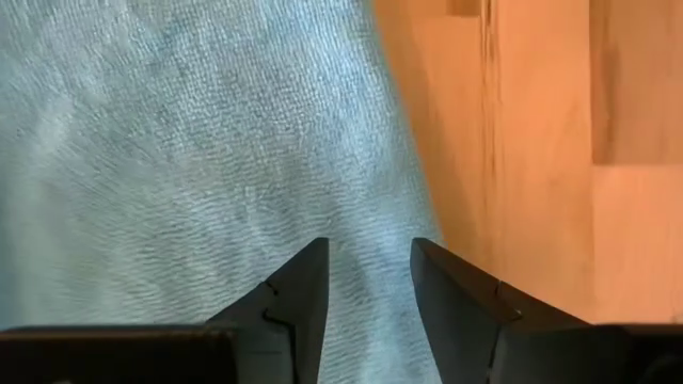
1. Does the TCP fall short of the light blue towel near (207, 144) after 1.3 in along its heading? Answer yes or no.
No
2. From the wrist camera, does the light blue towel show up left or right of the gripper?
Left
